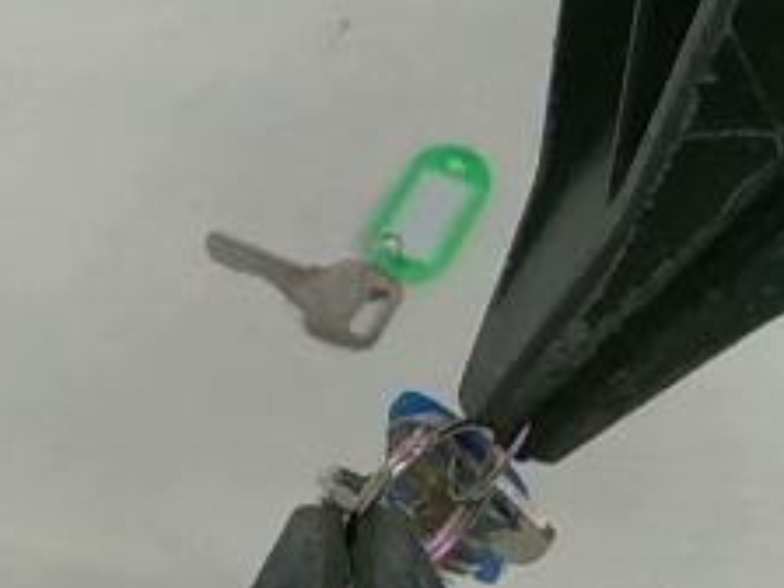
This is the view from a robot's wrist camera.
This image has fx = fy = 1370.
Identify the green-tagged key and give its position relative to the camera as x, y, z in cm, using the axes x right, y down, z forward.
(1.6, -3.8, 35.8)
